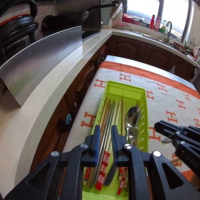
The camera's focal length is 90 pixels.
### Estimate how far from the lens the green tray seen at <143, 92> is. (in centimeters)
The depth is 26.2 cm.

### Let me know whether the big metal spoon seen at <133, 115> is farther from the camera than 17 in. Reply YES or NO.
NO

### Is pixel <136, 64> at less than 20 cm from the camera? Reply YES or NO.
NO

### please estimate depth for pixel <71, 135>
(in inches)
It's 8.2 in away.

